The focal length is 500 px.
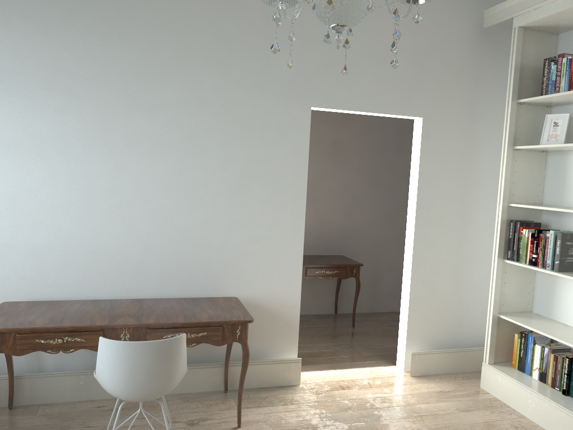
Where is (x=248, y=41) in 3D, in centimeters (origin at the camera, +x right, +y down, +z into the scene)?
(-26, -117, 336)

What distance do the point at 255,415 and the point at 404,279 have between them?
1.62 m

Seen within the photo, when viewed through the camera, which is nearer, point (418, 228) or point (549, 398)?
point (549, 398)

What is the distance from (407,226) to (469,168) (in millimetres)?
679

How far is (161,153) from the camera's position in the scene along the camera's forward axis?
3270 millimetres

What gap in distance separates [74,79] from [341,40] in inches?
85.3

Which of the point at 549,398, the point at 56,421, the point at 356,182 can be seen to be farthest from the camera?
the point at 356,182

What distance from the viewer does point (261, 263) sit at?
11.6ft

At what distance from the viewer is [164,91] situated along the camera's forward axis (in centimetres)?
324

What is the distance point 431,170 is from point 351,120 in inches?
67.2

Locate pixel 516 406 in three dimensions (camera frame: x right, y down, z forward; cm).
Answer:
(156, 130, 338)

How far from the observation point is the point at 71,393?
3162 mm

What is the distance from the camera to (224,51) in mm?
3322

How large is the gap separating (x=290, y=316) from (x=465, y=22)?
2605 millimetres

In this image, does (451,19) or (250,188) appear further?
(451,19)

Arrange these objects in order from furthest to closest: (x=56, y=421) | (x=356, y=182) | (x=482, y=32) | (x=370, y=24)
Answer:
(x=356, y=182) → (x=482, y=32) → (x=370, y=24) → (x=56, y=421)

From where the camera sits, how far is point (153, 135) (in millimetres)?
3243

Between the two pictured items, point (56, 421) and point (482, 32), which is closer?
point (56, 421)

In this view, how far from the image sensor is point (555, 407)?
307cm

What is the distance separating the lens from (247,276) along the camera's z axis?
138 inches

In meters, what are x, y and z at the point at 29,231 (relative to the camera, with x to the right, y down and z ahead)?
(-1.60, 0.10, 3.09)

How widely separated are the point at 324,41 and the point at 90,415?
106 inches

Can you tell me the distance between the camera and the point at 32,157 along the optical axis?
10.0 feet
